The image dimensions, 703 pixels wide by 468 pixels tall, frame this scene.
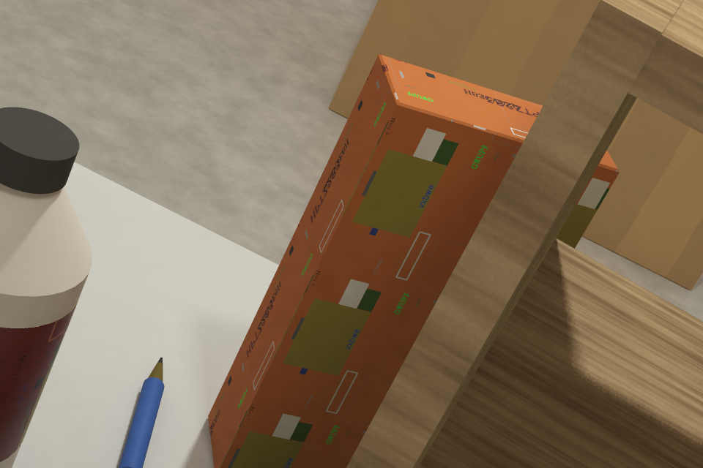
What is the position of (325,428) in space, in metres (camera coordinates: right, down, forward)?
(-0.010, 0.076, 0.574)

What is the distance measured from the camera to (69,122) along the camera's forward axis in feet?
7.417

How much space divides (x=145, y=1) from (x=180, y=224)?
2.083 m

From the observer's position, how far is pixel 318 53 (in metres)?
2.871

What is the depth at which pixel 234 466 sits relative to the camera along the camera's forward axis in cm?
57.7

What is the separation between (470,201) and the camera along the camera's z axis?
52.4 cm

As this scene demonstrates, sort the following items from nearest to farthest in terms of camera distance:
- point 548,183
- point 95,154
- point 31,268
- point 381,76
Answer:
point 548,183
point 31,268
point 381,76
point 95,154

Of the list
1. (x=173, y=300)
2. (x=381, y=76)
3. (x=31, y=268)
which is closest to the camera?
(x=31, y=268)

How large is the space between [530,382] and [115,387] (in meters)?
0.231

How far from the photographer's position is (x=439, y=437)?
0.383m

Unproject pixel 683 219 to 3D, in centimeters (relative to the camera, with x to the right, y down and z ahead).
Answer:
(58.6, -2.5, 260.9)

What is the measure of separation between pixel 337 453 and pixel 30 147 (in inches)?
7.47

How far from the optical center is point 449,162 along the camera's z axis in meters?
0.513

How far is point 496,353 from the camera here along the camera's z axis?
0.429m

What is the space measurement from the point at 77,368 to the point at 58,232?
0.136m

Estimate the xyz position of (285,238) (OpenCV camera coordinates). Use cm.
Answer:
(-9.9, 0.7, 223.8)

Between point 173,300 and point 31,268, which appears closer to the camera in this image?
point 31,268

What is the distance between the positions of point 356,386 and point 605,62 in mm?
333

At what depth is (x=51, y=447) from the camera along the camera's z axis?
1.824 feet

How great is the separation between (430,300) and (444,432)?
16.3 cm

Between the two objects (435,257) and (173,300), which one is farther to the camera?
(173,300)

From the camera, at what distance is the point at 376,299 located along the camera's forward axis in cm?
54.2
